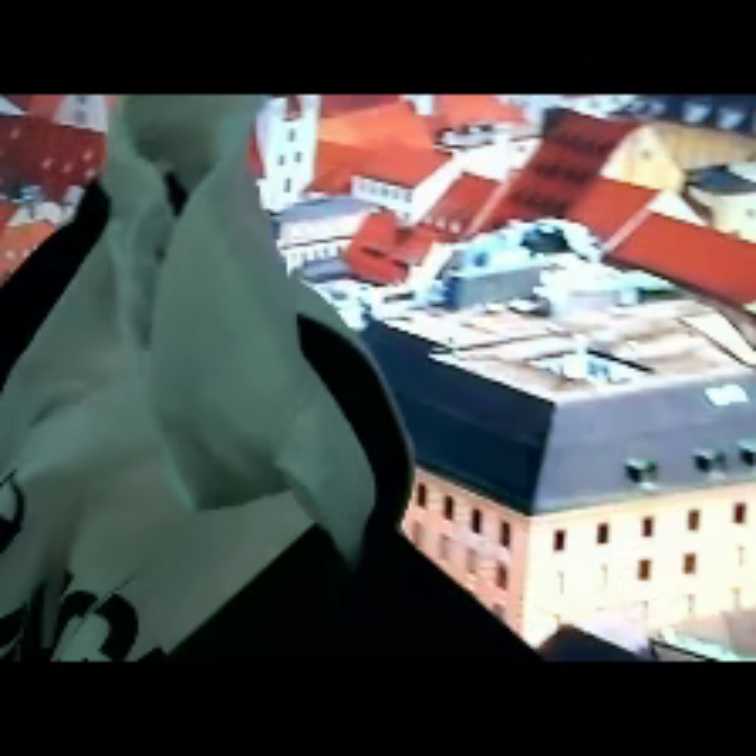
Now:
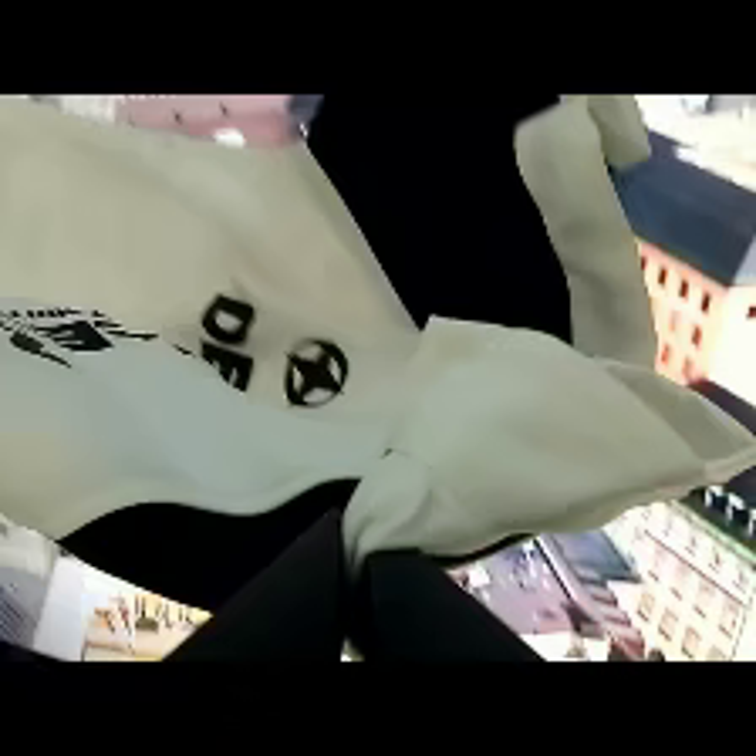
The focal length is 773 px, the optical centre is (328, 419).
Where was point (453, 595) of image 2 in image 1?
on the gripper
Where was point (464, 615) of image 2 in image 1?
on the gripper
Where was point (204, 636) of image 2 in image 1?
on the gripper
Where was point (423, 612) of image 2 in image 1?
on the gripper
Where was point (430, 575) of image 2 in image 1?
on the gripper
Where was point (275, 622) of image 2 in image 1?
on the gripper
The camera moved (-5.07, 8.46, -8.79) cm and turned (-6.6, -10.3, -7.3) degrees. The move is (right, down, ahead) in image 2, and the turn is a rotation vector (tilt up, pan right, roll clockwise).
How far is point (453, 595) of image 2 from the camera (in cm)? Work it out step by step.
Match in image 1: it moves with the camera, so can't triangulate
Depth by eye ≈ 12.2 cm
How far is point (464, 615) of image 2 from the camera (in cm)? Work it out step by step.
Match in image 1: it moves with the camera, so can't triangulate
Depth by eye ≈ 11.5 cm
